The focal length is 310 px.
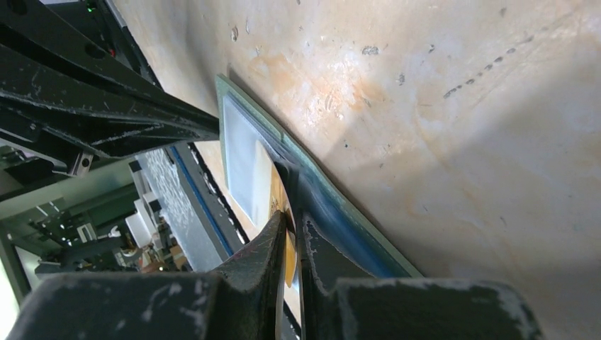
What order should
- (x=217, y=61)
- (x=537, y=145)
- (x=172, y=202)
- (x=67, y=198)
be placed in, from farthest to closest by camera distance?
(x=67, y=198) > (x=172, y=202) > (x=217, y=61) > (x=537, y=145)

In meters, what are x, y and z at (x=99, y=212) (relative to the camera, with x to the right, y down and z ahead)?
(-3.523, 0.699, 5.315)

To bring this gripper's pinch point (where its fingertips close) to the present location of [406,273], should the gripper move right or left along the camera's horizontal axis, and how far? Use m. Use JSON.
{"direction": "right", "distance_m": 0.042}

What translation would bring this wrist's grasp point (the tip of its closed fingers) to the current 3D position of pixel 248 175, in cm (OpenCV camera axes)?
(-2.7, -1.9, 3.3)

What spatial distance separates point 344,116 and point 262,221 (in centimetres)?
10.4

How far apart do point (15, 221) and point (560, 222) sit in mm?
6405

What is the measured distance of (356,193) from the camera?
12.1 centimetres

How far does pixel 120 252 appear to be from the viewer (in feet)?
3.28

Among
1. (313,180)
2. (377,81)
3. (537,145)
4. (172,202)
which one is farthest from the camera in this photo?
(172,202)

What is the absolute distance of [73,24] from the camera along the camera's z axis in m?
0.35

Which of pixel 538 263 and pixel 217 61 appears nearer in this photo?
pixel 538 263

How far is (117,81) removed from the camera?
166 millimetres

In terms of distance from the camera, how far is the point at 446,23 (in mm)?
69

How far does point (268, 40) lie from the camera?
128 millimetres

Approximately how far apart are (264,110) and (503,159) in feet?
0.35

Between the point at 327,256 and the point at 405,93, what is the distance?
0.167 ft

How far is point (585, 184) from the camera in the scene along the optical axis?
0.06m

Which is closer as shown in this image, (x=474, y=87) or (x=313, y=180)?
(x=474, y=87)

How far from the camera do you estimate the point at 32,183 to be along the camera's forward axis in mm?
4481

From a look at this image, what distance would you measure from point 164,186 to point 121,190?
5664 millimetres

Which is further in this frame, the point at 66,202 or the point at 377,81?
the point at 66,202

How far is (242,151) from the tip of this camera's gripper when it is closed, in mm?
51

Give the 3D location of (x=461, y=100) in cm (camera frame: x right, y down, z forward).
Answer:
(3.9, -1.7, 7.3)

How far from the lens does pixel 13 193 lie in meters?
4.46

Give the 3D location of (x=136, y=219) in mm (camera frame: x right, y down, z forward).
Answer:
(-541, 157, 1002)

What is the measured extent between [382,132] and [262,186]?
91 millimetres

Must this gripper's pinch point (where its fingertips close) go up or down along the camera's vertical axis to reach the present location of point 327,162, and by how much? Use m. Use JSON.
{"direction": "up", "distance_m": 0.025}
